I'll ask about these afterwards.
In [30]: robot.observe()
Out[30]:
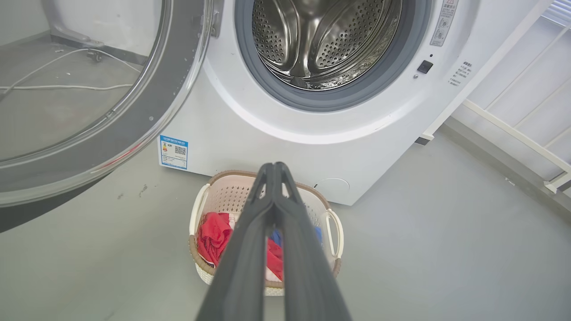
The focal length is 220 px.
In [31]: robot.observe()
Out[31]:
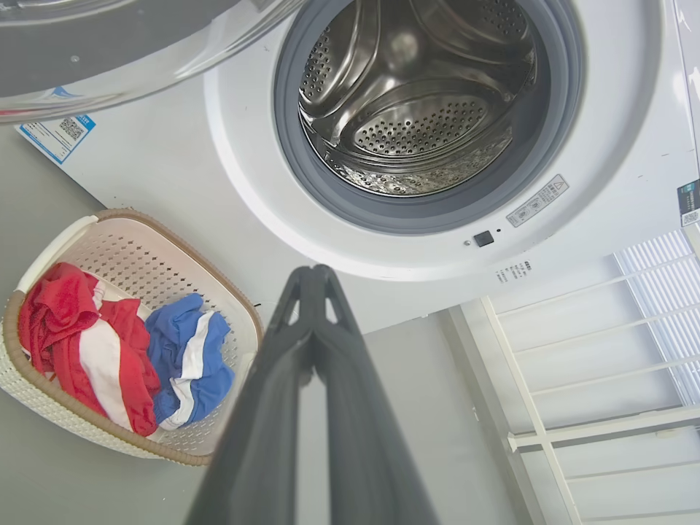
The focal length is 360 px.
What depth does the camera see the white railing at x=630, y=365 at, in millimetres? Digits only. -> 1717
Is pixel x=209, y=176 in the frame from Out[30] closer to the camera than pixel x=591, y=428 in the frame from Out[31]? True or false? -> true
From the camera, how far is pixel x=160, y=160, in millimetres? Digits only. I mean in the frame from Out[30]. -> 602
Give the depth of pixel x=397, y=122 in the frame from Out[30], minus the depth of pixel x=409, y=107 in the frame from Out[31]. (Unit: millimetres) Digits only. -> -298
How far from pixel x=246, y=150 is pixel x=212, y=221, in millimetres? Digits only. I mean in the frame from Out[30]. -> 204
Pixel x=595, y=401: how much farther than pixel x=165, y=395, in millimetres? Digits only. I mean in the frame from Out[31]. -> 1332
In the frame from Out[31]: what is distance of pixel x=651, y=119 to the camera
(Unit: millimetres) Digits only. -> 388
